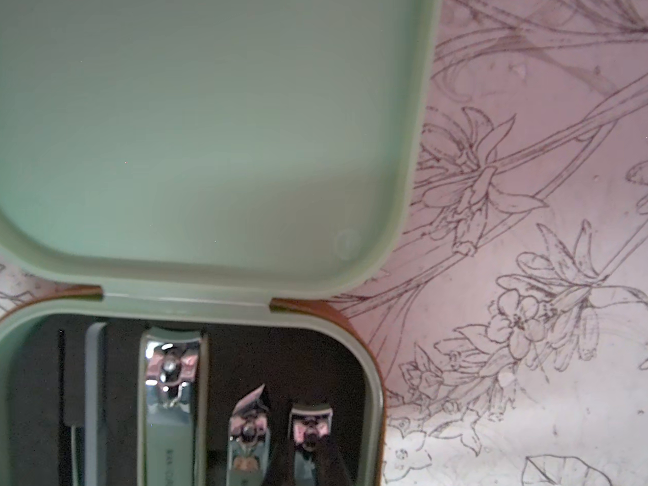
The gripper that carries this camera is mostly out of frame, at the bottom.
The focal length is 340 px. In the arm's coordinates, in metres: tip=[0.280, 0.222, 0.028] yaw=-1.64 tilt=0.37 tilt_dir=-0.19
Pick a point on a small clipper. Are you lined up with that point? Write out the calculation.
Small clipper: at (311, 428)
Going straight down, the gripper lands at: (307, 457)
Error right in the image: about 0.001 m
Error up in the image: about 0.006 m
Image right, in the arm's axes = (cos(yaw), sin(yaw)) = (cos(-1.64), sin(-1.64)) = (-0.069, -0.998)
Image up, in the arm's axes = (-sin(yaw), cos(yaw)) = (0.998, -0.069)
Move = error right * image right + error up * image up = 0.001 * (-0.069, -0.998) + 0.006 * (0.998, -0.069) = (0.006, -0.001) m
New position = tip + move = (0.280, 0.222) + (0.006, -0.001) = (0.286, 0.221) m
Distance to move = sqrt(0.006^2 + (-0.001)^2) = 0.006 m
Lined up (within 0.02 m)? 0.006 < 0.02, so yes
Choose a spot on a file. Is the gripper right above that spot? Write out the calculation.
File: at (95, 439)
Going straight down, the gripper lands at: (307, 457)
Error right in the image: about -0.059 m
Error up in the image: about 0.004 m
Image right, in the arm's axes = (cos(yaw), sin(yaw)) = (cos(-1.64), sin(-1.64)) = (-0.069, -0.998)
Image up, in the arm's axes = (-sin(yaw), cos(yaw)) = (0.998, -0.069)
Move = error right * image right + error up * image up = -0.059 * (-0.069, -0.998) + 0.004 * (0.998, -0.069) = (0.008, 0.059) m
New position = tip + move = (0.280, 0.222) + (0.008, 0.059) = (0.288, 0.281) m
Distance to move = sqrt(0.008^2 + 0.059^2) = 0.060 m
Lined up (within 0.02 m)? 0.060 >= 0.02, so no
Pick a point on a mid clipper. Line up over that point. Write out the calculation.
Mid clipper: at (247, 439)
Going straight down, the gripper lands at: (307, 457)
Error right in the image: about -0.017 m
Error up in the image: about 0.002 m
Image right, in the arm's axes = (cos(yaw), sin(yaw)) = (cos(-1.64), sin(-1.64)) = (-0.069, -0.998)
Image up, in the arm's axes = (-sin(yaw), cos(yaw)) = (0.998, -0.069)
Move = error right * image right + error up * image up = -0.017 * (-0.069, -0.998) + 0.002 * (0.998, -0.069) = (0.003, 0.017) m
New position = tip + move = (0.280, 0.222) + (0.003, 0.017) = (0.283, 0.239) m
Distance to move = sqrt(0.003^2 + 0.017^2) = 0.017 m
Lined up before moving (within 0.02 m)? 0.017 < 0.02, so yes
